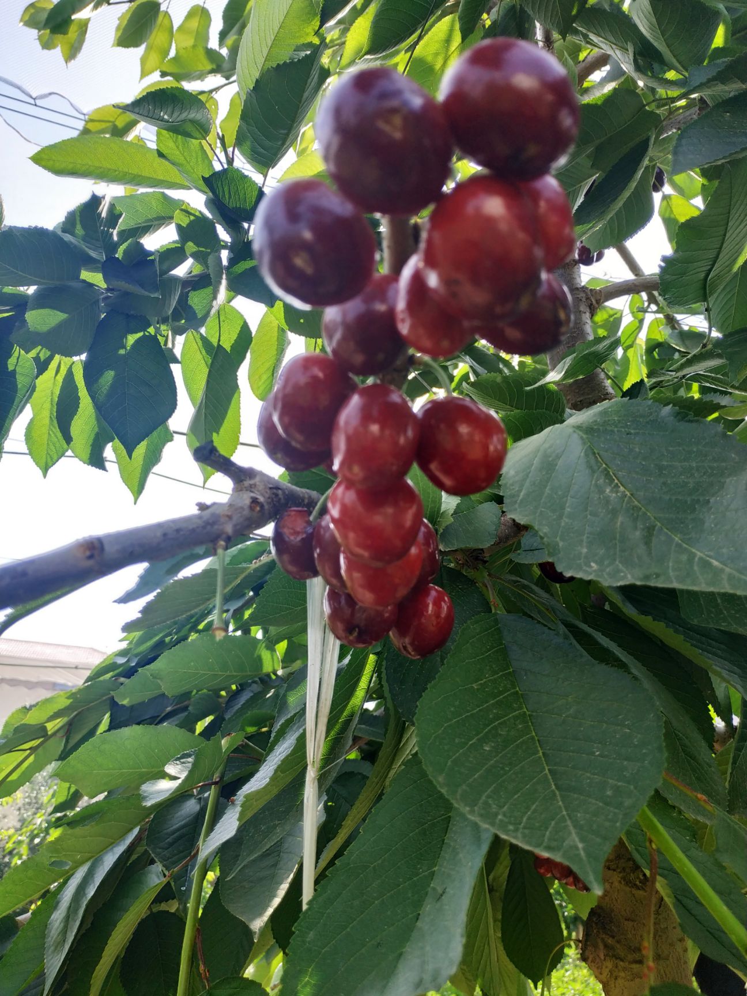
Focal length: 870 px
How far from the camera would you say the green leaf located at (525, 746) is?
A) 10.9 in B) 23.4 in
A)

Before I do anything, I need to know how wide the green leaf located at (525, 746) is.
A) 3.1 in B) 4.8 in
A)

